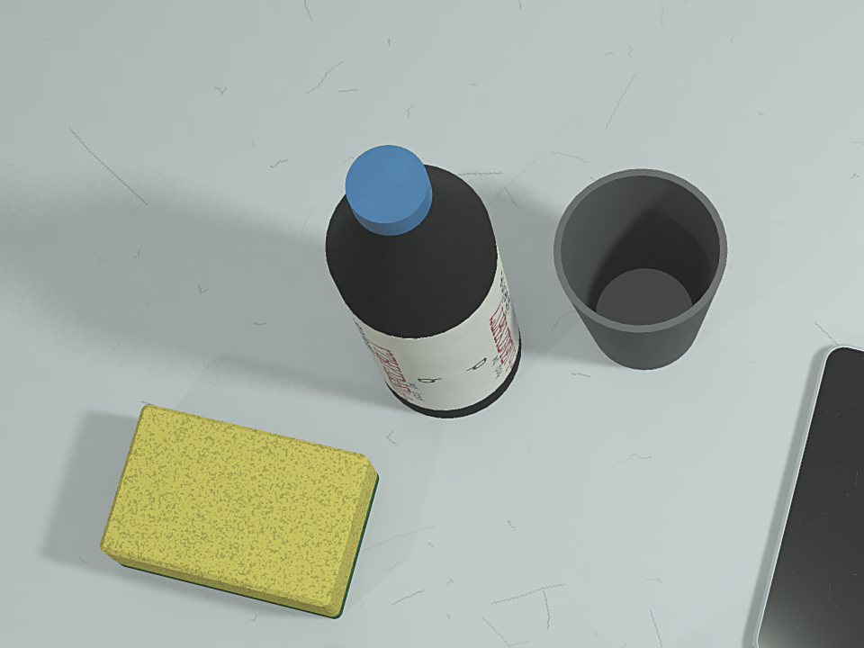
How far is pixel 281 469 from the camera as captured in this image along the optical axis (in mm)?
907

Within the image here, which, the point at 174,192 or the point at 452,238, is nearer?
the point at 452,238

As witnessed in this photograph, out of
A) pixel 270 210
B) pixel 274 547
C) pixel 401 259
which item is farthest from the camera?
pixel 270 210

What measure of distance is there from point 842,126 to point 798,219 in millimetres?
49

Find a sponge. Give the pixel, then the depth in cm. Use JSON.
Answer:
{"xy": [241, 510], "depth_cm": 90.4}

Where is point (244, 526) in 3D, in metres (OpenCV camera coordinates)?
(-0.080, 0.087, 0.901)

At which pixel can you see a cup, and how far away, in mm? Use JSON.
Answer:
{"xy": [641, 264], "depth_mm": 944}

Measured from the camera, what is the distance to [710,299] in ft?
2.794

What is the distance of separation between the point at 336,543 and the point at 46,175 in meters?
0.241

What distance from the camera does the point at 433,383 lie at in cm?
88.7

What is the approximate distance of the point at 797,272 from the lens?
0.943 metres

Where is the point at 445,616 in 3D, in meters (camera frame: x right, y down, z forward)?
(0.006, 0.127, 0.916)

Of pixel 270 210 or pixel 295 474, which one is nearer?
pixel 295 474

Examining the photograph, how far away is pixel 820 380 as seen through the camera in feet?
3.016

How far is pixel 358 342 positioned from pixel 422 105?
0.118 m

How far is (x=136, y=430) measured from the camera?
0.921m

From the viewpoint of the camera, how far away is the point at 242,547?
89.9cm

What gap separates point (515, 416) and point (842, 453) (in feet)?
0.472

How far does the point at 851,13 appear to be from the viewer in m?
0.977
